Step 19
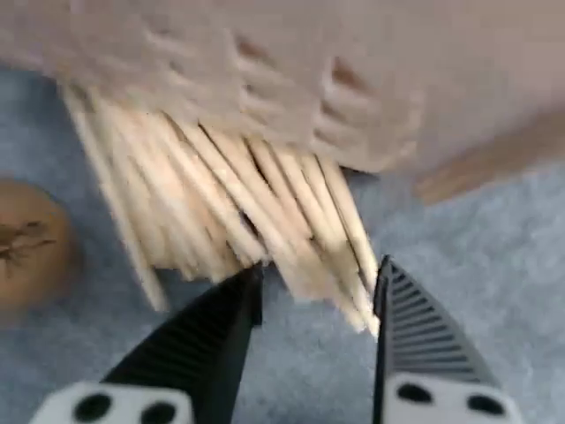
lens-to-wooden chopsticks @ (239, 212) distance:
138mm
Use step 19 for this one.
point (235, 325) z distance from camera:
103mm
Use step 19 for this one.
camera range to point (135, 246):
145mm
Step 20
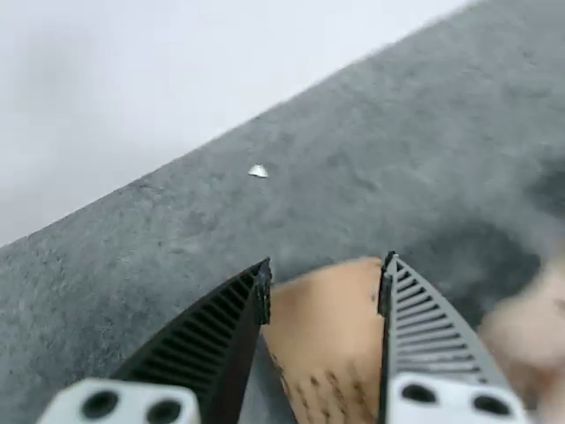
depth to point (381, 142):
278mm
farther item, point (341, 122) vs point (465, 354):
point (341, 122)
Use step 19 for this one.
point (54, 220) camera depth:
155mm
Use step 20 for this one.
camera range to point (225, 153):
307mm
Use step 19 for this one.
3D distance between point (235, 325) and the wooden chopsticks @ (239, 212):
46mm
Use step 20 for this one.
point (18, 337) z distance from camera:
285mm
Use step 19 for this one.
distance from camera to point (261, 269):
138mm
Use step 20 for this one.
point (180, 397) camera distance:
74mm
